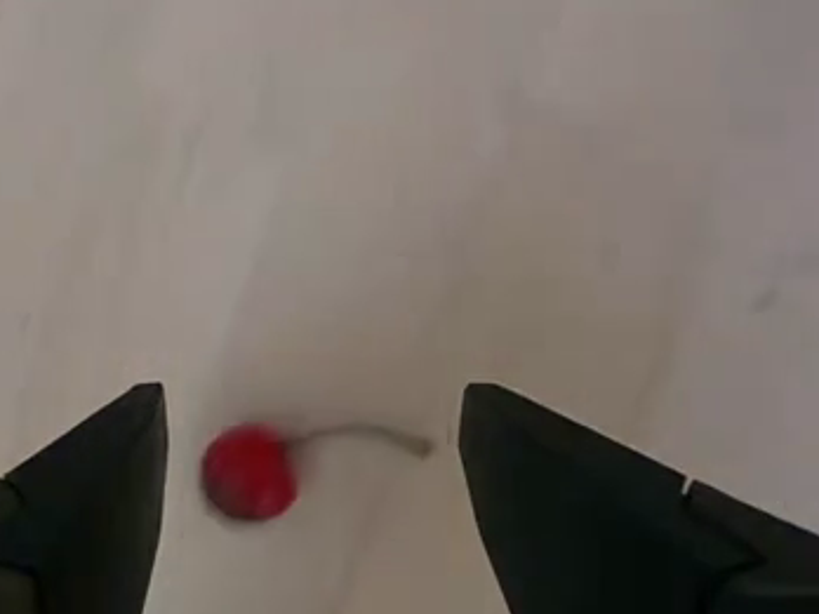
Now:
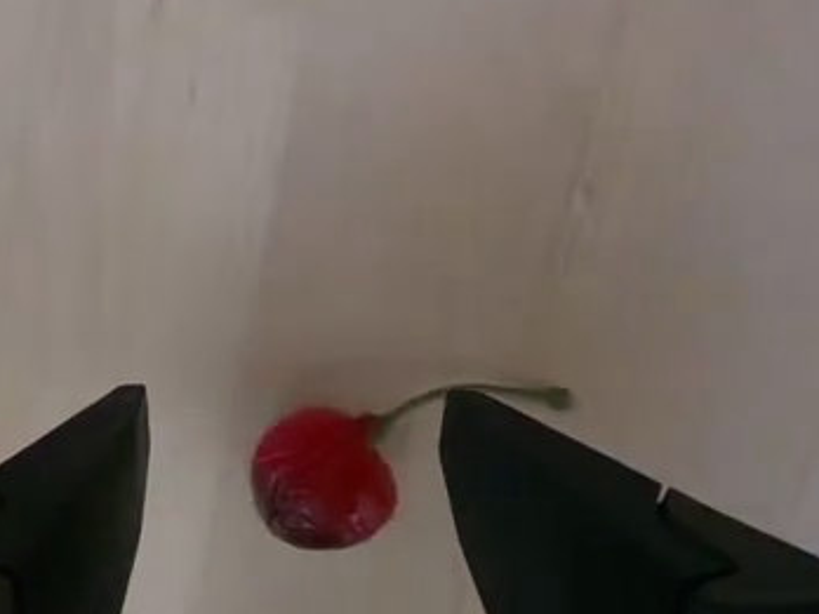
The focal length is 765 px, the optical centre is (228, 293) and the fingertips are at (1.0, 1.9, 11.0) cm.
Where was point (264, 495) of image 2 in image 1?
[209, 477]
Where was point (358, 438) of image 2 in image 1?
[278, 452]
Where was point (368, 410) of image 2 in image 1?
[290, 432]
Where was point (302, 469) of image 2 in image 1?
[235, 469]
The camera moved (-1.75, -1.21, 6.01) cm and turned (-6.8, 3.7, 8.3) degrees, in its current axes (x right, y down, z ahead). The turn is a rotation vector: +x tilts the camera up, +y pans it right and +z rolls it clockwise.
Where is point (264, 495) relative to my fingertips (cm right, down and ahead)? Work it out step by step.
In image 1: (209, 477)
Lens distortion: small
With the camera's turn undone = (209, 477) rotated by (6.8, -3.7, -8.3) degrees = (180, 388)
Disparity in y = 388 - 495 = -107 px
Pixels from centre = 388 - 293 = 95 px
Depth = (focal length × move down - pixels from centre × move ahead) / disparity = (765 × (-1.21) - 95 × 6.01) / (-107) = (-925.65 - 570.95) / (-107) = -1496.6 / (-107) = 14.0 cm
Right of the camera = (x - centre x) × depth / focal length = (264 - 228) × 14.0 / 765 = 0.7 cm
Down from the camera = (y - centre y) × depth / focal length = (495 - 293) × 14.0 / 765 = 3.7 cm
Offset = (right, down, depth) - fingertips = (0.7, 3.7, 14.0) - (1.0, 1.9, 11.0) = (-0.3, 1.8, 3.0) cm
Between the fingers? no
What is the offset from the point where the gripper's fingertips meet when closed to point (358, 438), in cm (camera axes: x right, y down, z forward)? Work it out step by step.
In image 1: (278, 452)
Lens distortion: small
With the camera's turn undone = (278, 452) rotated by (6.8, -3.7, -8.3) degrees = (244, 354)
Disparity in x = 244 - 358 = -114 px
Pixels from centre = 244 - 228 = 16 px
Depth = (focal length × move right - pixels from centre × move ahead) / disparity = (765 × (-1.75) - 16 × 6.01) / (-114) = (-1338.75 - 96.16) / (-114) = -1434.91 / (-114) = 12.6 cm
Right of the camera = (x - centre x) × depth / focal length = (358 - 228) × 12.6 / 765 = 2.1 cm
Down from the camera = (y - centre y) × depth / focal length = (438 - 293) × 12.6 / 765 = 2.4 cm
Offset = (right, down, depth) - fingertips = (2.1, 2.4, 12.6) - (1.0, 1.9, 11.0) = (1.1, 0.5, 1.6) cm
Between the fingers? maybe
